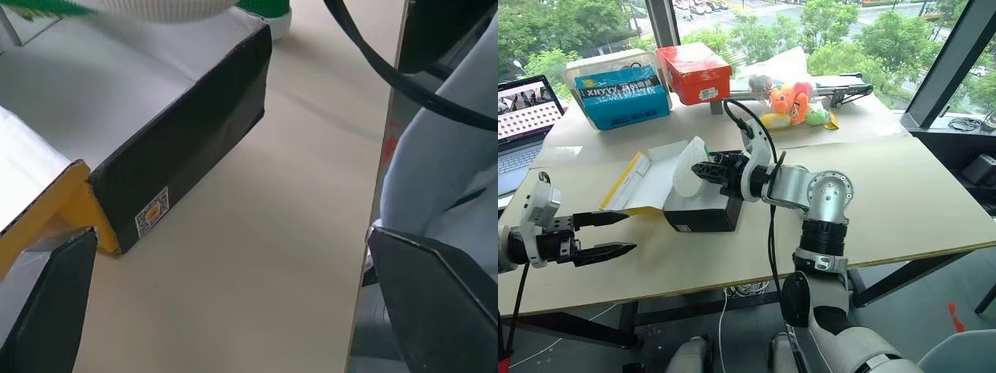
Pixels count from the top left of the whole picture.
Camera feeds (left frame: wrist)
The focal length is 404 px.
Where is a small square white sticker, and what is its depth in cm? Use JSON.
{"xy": [152, 211], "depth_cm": 20.0}
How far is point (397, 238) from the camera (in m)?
0.092
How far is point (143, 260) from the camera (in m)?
0.196
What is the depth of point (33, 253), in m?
0.078
